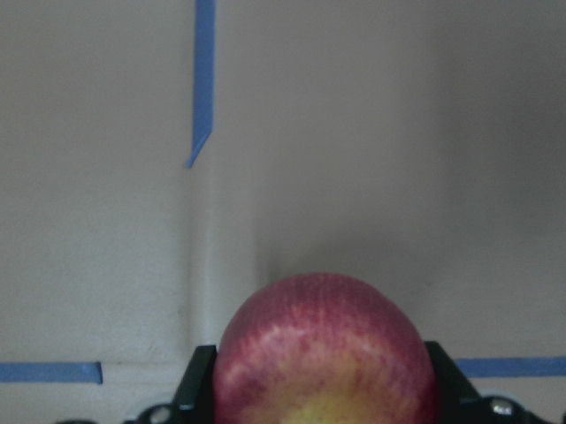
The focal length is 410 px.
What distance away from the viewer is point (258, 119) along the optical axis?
203mm

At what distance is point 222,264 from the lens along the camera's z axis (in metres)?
0.20

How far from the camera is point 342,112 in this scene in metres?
0.20

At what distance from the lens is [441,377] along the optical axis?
12.6 centimetres

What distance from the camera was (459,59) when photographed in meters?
0.20

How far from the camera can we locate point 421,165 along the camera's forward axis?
20.5 centimetres

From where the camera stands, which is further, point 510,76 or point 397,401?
point 510,76

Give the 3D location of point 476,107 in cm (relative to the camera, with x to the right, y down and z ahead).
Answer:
(9.6, -5.2, 20.5)

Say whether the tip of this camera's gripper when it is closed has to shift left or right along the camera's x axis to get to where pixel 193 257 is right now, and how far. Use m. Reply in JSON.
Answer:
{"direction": "left", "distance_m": 0.057}

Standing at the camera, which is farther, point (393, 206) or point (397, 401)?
point (393, 206)

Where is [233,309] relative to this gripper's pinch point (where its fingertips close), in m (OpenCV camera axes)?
(-0.037, -0.009, 0.044)

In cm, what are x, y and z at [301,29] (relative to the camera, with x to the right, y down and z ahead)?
(0.8, -9.0, 20.3)

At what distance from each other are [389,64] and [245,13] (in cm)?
7.5

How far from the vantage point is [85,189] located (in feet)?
0.66

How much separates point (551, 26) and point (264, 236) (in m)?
0.18

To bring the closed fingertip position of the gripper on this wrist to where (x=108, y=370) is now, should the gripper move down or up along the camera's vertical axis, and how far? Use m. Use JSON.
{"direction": "down", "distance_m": 0.021}

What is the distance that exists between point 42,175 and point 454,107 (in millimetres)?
206

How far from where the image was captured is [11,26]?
200mm

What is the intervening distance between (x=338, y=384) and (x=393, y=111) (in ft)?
0.44

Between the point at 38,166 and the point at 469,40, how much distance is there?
8.74 inches

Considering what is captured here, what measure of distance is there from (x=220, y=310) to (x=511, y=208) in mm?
154

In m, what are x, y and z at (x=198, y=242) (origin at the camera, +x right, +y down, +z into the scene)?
(-0.043, 0.015, 0.203)

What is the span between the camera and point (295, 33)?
0.666 feet

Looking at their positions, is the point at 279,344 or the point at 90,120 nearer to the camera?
the point at 279,344

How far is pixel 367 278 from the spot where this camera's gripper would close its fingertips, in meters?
0.06
